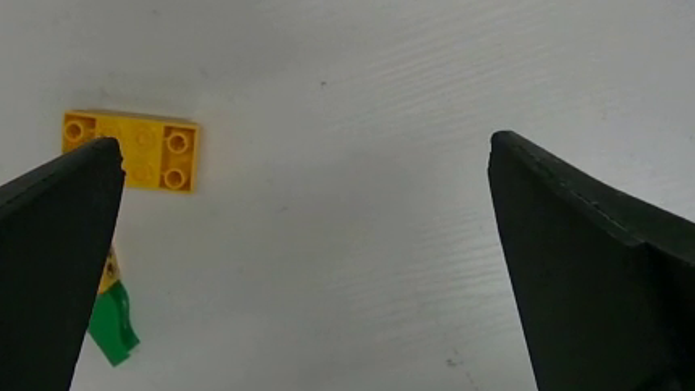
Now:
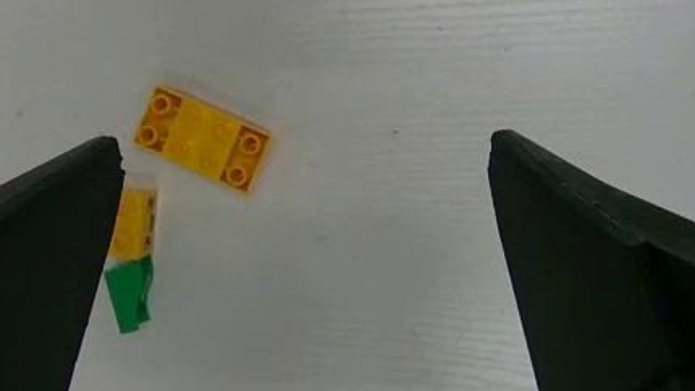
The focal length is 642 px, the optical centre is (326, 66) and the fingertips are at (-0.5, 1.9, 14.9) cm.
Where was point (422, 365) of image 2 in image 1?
[418, 301]
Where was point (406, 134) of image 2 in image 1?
[335, 82]
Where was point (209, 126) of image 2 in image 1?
[131, 137]
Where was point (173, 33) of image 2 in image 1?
[67, 51]
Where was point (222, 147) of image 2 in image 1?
[151, 154]
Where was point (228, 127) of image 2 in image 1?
[151, 132]
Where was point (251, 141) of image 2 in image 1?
[178, 139]
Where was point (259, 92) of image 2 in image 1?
[174, 86]
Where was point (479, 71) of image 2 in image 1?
out of view
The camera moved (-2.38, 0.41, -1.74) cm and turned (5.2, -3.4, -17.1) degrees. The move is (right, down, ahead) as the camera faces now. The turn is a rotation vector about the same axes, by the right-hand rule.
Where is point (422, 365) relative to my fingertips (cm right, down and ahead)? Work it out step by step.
Match in image 1: (418, 301)
Lens distortion: small
With the camera's turn undone = (418, 301) rotated by (-5.2, 3.4, 17.1) degrees = (375, 394)
Disparity in x = 375 - 422 = -47 px
Pixels from centre = 375 - 326 = 49 px
Depth = (focal length × move right - pixels from centre × move ahead) / disparity = (642 × (-2.38) - 49 × (-1.74)) / (-47) = (-1527.96 - (-85.26)) / (-47) = -1442.7 / (-47) = 30.7 cm
Right of the camera ≈ 4.6 cm
Down from the camera ≈ 14.4 cm
From the fingertips = (right, down, depth) - fingertips = (4.6, 14.4, 30.7) - (-0.5, 1.9, 14.9) = (5.1, 12.5, 15.8) cm
Between the fingers? no
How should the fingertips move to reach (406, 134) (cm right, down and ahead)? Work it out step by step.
Match in image 1: (335, 82)
Lens distortion: small
With the camera's turn undone = (335, 82) rotated by (-5.2, 3.4, 17.1) degrees = (359, 147)
Disparity in x = 359 - 406 = -47 px
Pixels from centre = 359 - 326 = 33 px
Depth = (focal length × move right - pixels from centre × move ahead) / disparity = (642 × (-2.38) - 33 × (-1.74)) / (-47) = (-1527.96 - (-57.42)) / (-47) = -1470.54 / (-47) = 31.3 cm
Right of the camera = (x - centre x) × depth / focal length = (406 - 326) × 31.3 / 642 = 3.9 cm
Down from the camera = (y - centre y) × depth / focal length = (134 - 66) × 31.3 / 642 = 3.3 cm
From the fingertips = (right, down, depth) - fingertips = (3.9, 3.3, 31.3) - (-0.5, 1.9, 14.9) = (4.4, 1.4, 16.4) cm
Between the fingers? no
